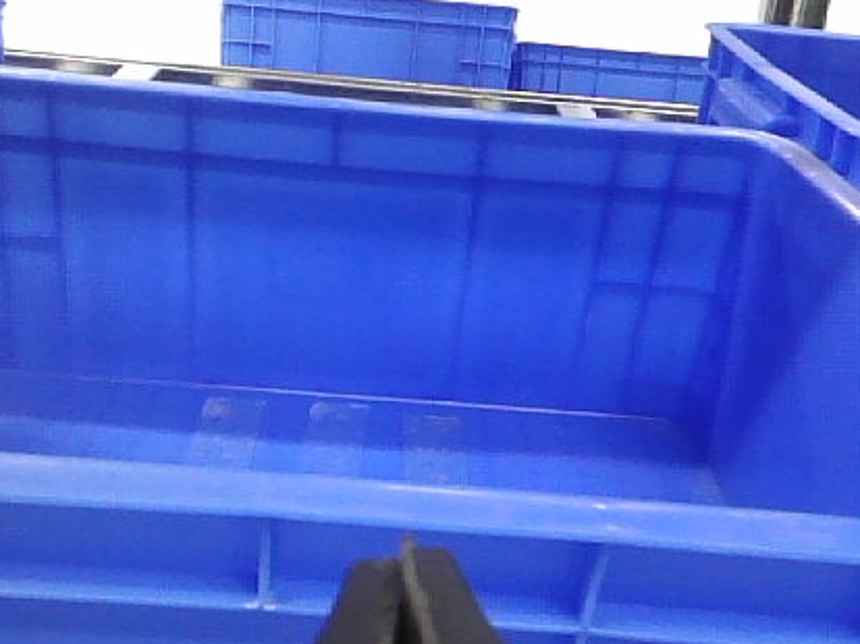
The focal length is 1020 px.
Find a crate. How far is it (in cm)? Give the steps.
Position in the image: (275, 28)
Edge pixels: (224, 23), (511, 48)
Apparent size = sqrt((511 - 224)^2 + (48 - 23)^2) = 288 px
Physical size: about 43.4 cm
Depth = focal length * physical size / apparent size = 1020 * 43.4 / 288 = 153.7 cm
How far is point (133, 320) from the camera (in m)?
0.527
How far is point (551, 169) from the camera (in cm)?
48.8
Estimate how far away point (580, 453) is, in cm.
52.3
